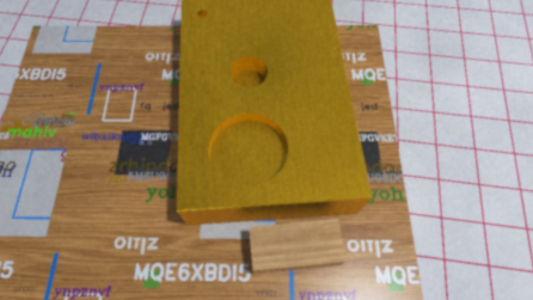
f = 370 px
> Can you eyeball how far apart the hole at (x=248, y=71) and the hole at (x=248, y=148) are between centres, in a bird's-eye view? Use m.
0.064 meters
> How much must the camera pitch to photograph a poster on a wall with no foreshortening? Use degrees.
65 deg
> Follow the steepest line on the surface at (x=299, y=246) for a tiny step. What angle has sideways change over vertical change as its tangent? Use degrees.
90 deg
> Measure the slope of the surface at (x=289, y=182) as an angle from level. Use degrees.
0 deg
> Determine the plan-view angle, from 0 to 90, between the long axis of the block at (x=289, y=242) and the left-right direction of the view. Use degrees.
6 deg
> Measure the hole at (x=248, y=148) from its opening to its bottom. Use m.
0.010 meters
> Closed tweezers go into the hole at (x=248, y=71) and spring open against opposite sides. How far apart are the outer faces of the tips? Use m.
0.029 meters
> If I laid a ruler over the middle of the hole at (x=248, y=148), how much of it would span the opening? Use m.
0.055 meters
